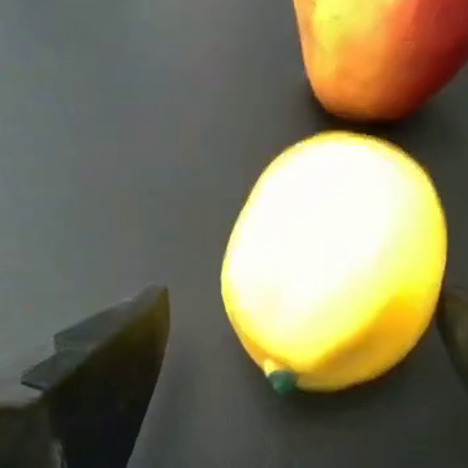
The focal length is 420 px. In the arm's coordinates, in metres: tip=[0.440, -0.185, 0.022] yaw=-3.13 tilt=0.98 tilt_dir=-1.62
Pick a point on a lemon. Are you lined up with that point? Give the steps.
Lemon: pixel (338, 260)
Going straight down, the gripper lands at: (304, 311)
Offset right in the image ≈ 0.003 m
Offset up in the image ≈ 0.000 m
Image right, in the arm's axes = (cos(yaw), sin(yaw)) = (cos(-3.13), sin(-3.13)) = (-1.000, -0.012)
Image up, in the arm's axes = (-sin(yaw), cos(yaw)) = (0.012, -1.000)
Move = offset right × image right + offset up × image up = 0.003 × (-1.000, -0.012) + 0.000 × (0.012, -1.000) = (-0.003, 0.000) m
Goal = tip + move = (0.440, -0.185) + (-0.003, 0.000) = (0.437, -0.185) m
Length of the move = √((-0.003)² + 0.000²) = 0.003 m
Lined up (within 0.02 m)? 0.003 < 0.02, so yes
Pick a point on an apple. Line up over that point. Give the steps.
Apple: pixel (393, 52)
Going straight down, the gripper lands at: (304, 311)
Offset right in the image ≈ 0.028 m
Offset up in the image ≈ 0.077 m
Image right, in the arm's axes = (cos(yaw), sin(yaw)) = (cos(-3.13), sin(-3.13)) = (-1.000, -0.012)
Image up, in the arm's axes = (-sin(yaw), cos(yaw)) = (0.012, -1.000)
Move = offset right × image right + offset up × image up = 0.028 × (-1.000, -0.012) + 0.077 × (0.012, -1.000) = (-0.027, -0.077) m
Goal = tip + move = (0.440, -0.185) + (-0.027, -0.077) = (0.413, -0.262) m
Length of the move = √((-0.027)² + (-0.077)²) = 0.082 m
Lined up before moving (within 0.02 m)? 0.082 ≥ 0.02, so no
